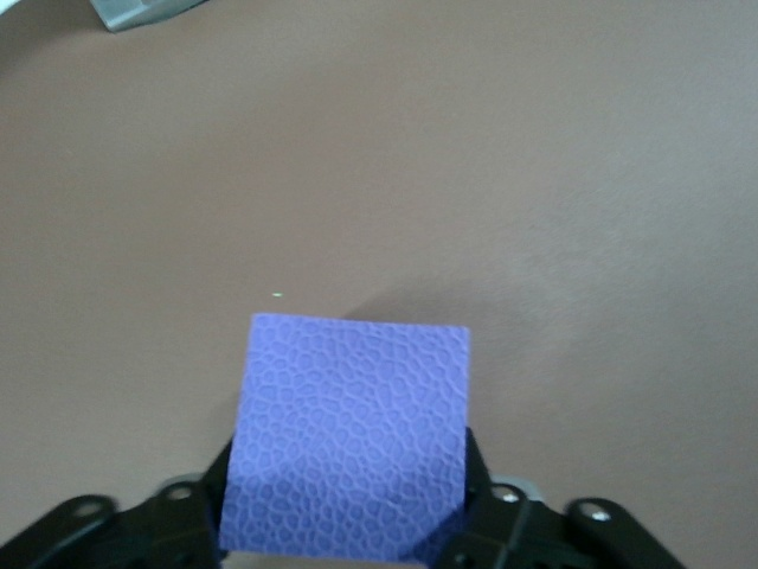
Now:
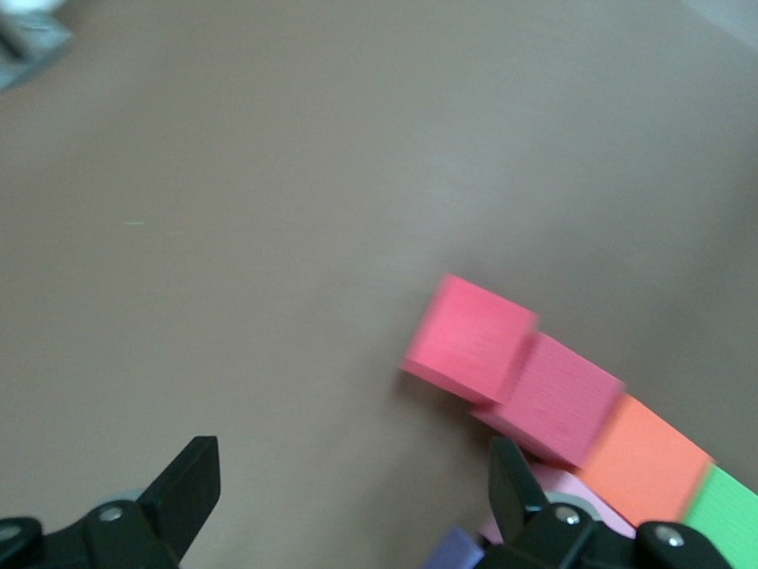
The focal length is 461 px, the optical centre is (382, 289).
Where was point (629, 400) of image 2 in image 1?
out of view
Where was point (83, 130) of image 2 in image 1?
[229, 116]
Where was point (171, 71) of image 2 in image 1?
[389, 44]
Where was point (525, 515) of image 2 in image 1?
on the gripper
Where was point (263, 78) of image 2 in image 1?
[543, 84]
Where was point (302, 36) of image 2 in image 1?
[621, 23]
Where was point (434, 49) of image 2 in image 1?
out of view
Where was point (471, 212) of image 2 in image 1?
out of view
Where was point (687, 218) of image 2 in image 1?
out of view
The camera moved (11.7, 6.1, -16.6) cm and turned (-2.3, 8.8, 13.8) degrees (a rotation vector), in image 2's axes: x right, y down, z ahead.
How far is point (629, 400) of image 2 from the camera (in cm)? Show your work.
In image 1: out of view, so can't triangulate
Estimated depth ≈ 28.1 cm
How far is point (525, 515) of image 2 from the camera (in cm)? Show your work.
In image 1: it moves with the camera, so can't triangulate
Estimated depth ≈ 11.4 cm
